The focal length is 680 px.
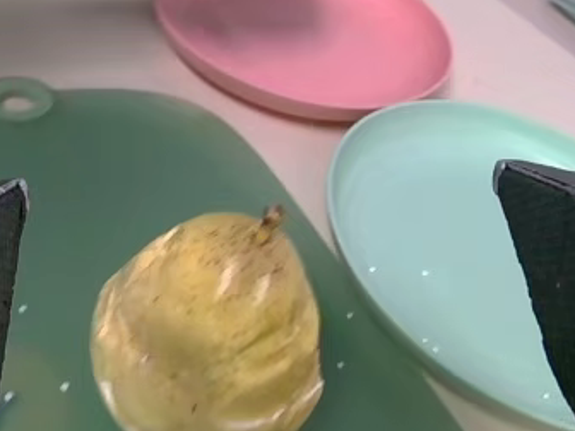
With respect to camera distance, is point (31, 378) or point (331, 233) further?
point (331, 233)

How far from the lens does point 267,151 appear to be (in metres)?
0.35

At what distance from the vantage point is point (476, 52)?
1.571 ft

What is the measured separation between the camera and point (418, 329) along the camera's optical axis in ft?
0.94

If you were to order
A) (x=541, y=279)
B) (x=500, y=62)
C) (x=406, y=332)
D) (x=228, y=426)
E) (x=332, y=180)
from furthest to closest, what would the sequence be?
(x=500, y=62) > (x=332, y=180) > (x=406, y=332) > (x=228, y=426) > (x=541, y=279)

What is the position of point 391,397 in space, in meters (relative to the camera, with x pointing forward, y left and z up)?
(0.265, -0.037, -0.067)

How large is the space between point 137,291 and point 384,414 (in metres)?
0.11

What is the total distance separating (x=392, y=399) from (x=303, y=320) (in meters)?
0.09

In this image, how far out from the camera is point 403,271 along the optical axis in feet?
1.01

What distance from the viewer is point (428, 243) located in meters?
0.33

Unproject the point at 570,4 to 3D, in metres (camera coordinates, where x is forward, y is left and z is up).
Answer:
(0.565, -0.227, 0.171)

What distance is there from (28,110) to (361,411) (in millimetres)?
203

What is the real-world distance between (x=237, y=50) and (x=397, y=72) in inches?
3.92

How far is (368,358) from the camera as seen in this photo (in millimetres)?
275

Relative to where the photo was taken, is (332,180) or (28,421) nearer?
(28,421)

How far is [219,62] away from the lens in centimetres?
37.9

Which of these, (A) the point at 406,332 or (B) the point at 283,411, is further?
(A) the point at 406,332

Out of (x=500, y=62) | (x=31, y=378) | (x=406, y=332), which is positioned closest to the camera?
(x=31, y=378)

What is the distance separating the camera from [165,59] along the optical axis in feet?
1.23

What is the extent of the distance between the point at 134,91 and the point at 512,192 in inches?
11.01

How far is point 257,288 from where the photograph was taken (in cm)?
18.5

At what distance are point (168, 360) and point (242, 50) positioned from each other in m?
0.25

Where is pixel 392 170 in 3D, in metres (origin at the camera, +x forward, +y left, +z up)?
(0.356, -0.053, 0.024)
